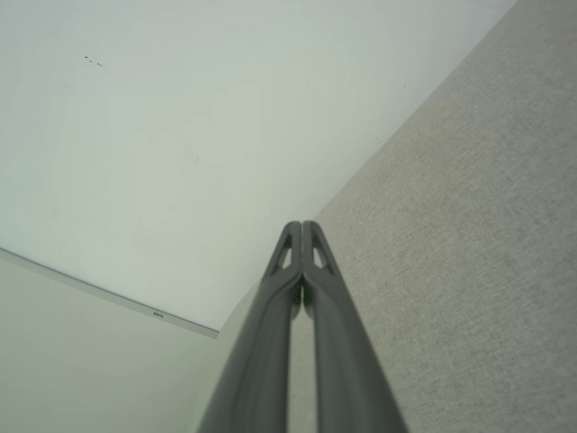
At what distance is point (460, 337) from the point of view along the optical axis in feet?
0.601

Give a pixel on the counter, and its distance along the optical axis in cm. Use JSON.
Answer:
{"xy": [518, 240], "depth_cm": 17.6}

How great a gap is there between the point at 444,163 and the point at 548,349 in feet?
0.575

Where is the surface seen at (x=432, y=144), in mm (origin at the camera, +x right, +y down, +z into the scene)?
(152, -76, 303)

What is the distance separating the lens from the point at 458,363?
0.580 ft

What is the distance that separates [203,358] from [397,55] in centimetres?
114.5

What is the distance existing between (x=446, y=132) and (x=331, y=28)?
1.055ft

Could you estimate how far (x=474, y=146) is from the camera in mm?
246

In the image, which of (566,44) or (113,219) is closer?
(566,44)

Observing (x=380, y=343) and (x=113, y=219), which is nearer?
(x=380, y=343)

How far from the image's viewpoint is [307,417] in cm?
28.2

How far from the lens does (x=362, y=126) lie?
1.936 ft

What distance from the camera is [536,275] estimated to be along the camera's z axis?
0.522ft

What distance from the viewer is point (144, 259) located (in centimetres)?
93.0

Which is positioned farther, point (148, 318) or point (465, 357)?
point (148, 318)

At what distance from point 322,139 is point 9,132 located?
70.0 cm

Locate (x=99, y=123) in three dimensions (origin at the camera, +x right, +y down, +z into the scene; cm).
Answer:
(-41.5, -20.5, 65.3)

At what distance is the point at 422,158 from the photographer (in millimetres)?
307
